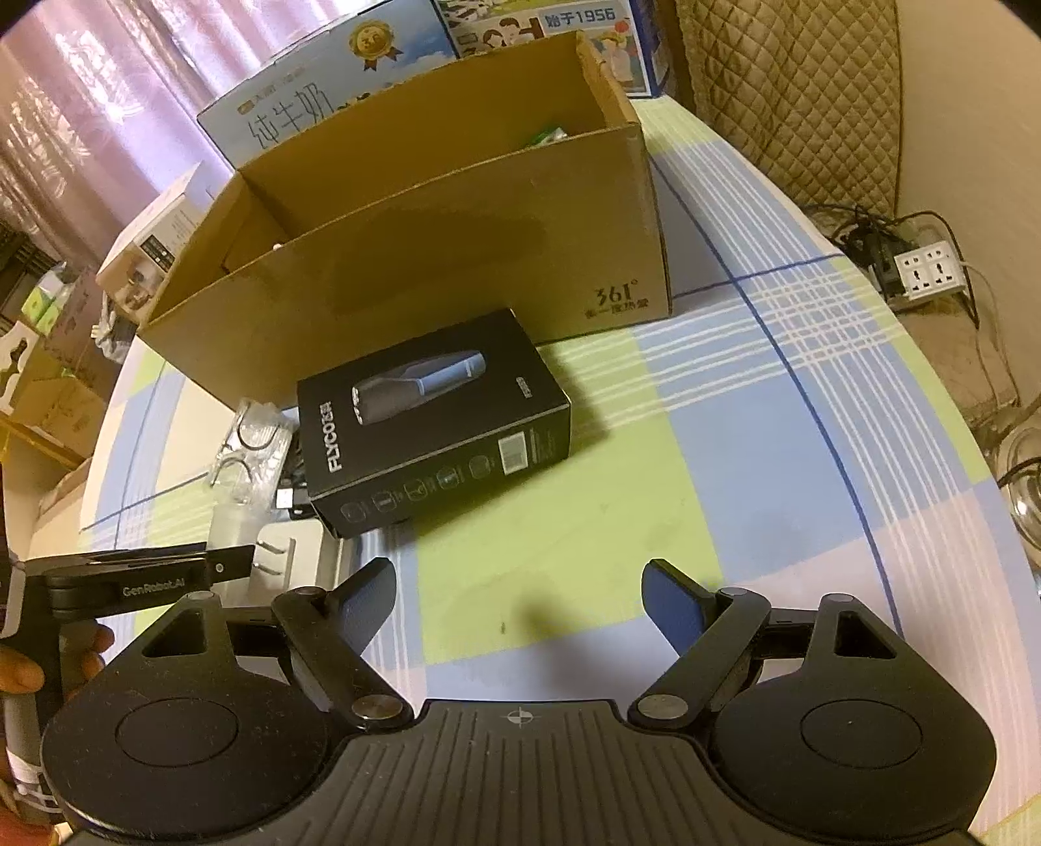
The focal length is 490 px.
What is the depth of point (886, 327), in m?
0.222
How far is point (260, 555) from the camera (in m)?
0.250
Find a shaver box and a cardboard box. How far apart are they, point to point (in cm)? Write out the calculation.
Shaver box: at (421, 424), depth: about 21.7 cm
Cardboard box: at (453, 221), depth: about 20.8 cm
Difference in the image plane: about 9.6 cm
Depth difference = 21.7 - 20.8 = 0.9 cm
Distance = sqrt(difference in the image plane^2 + depth difference^2) = sqrt(9.6^2 + 0.9^2) = 9.6 cm
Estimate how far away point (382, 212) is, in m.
0.199
